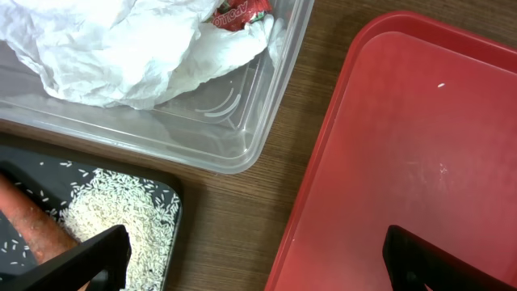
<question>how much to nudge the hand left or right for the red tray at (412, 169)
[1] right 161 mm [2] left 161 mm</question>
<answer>[1] right 161 mm</answer>
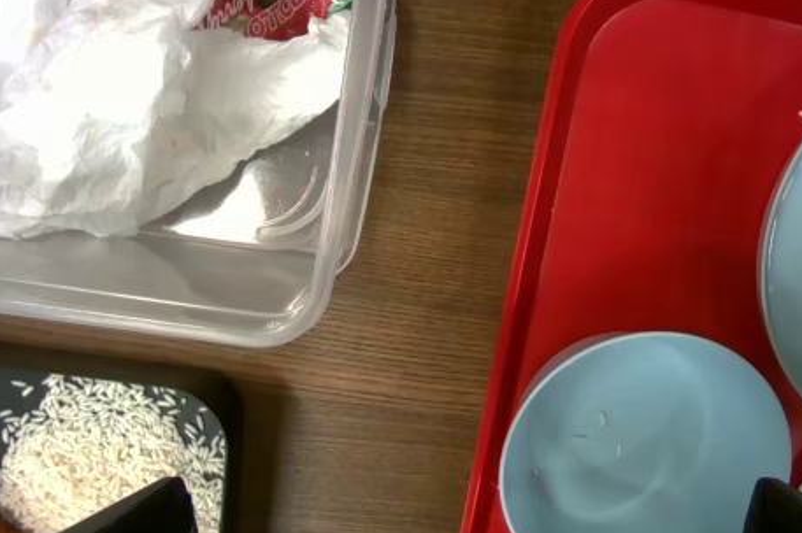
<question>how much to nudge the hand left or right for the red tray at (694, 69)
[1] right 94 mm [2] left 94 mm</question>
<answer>[1] right 94 mm</answer>
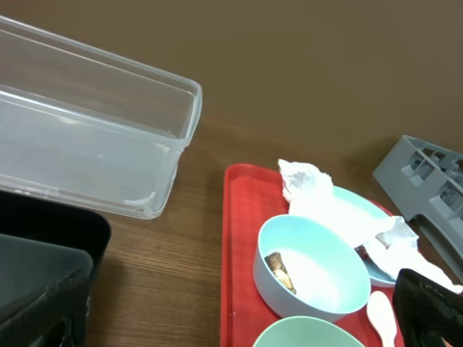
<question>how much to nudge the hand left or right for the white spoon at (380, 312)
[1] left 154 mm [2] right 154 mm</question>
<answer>[2] right 154 mm</answer>
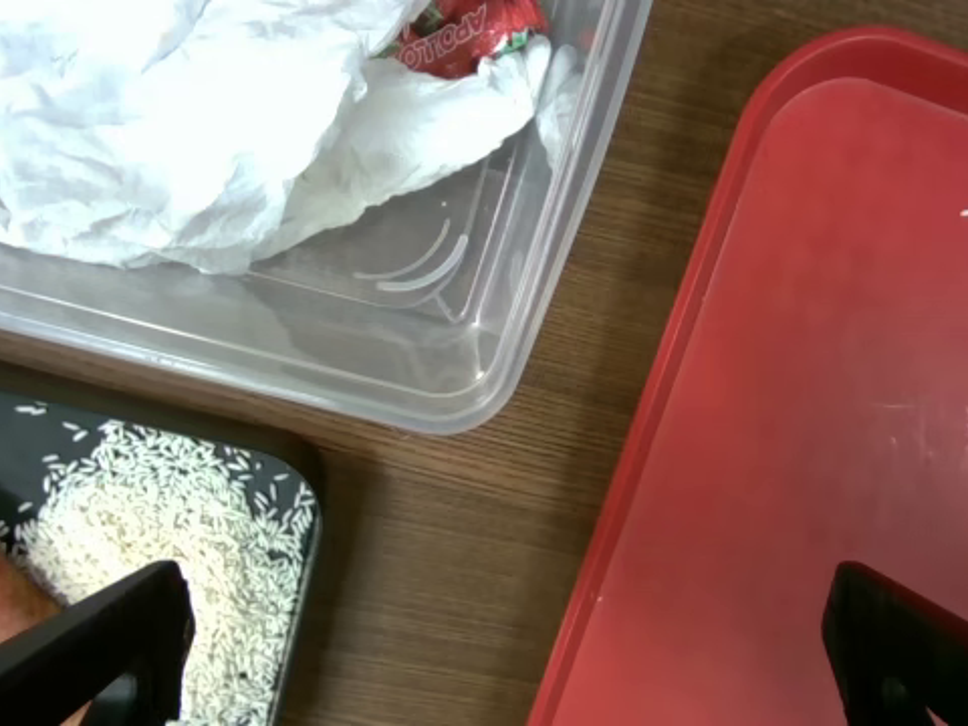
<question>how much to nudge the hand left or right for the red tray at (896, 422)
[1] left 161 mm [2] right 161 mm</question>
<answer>[2] right 161 mm</answer>
